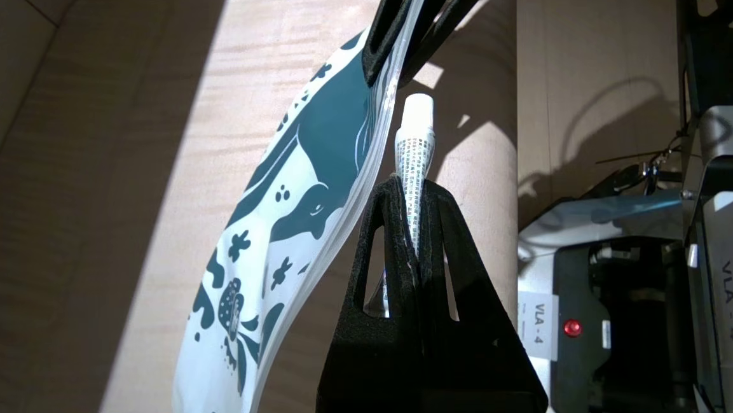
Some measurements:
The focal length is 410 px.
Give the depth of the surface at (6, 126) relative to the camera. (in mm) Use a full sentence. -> The camera sees the surface at (6, 126) at a depth of 310 millimetres.
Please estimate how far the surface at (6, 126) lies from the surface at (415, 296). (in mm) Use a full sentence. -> The Euclidean distance from the surface at (6, 126) to the surface at (415, 296) measures 362 millimetres.
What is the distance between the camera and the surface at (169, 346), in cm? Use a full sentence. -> Relative to the camera, the surface at (169, 346) sits at a depth of 22.8 centimetres.
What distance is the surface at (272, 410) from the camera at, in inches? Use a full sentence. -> Along the camera's viewing axis, the surface at (272, 410) is 8.1 inches out.
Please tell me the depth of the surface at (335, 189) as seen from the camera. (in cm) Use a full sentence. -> In this image, the depth of the surface at (335, 189) is roughly 14.9 centimetres.
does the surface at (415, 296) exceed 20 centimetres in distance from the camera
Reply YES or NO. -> NO
